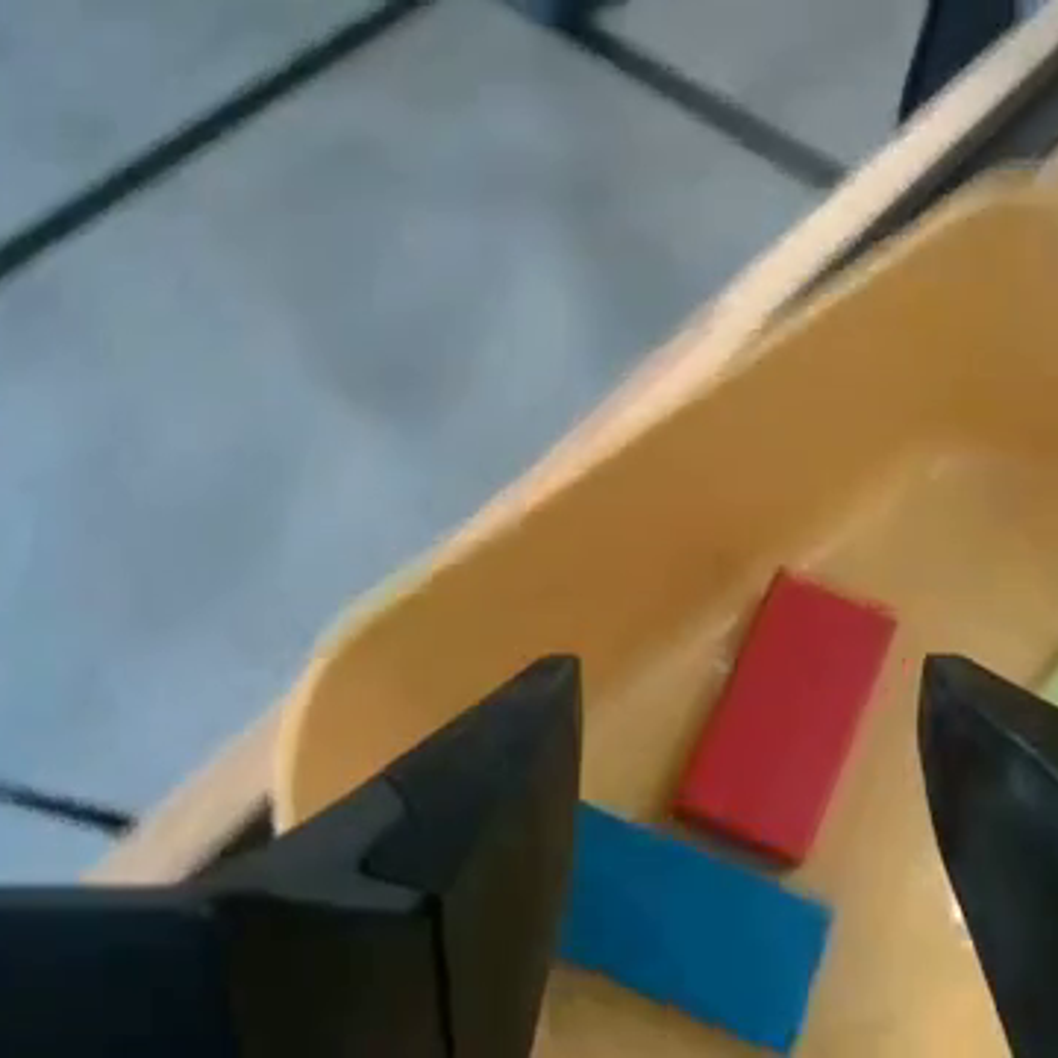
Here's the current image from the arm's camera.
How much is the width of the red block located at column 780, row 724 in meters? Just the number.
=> 0.03
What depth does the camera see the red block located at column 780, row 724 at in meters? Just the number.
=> 0.20
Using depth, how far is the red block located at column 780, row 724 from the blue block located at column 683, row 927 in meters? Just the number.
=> 0.04
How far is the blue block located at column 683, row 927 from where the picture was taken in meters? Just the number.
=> 0.19
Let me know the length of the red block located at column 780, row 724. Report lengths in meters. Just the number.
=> 0.06
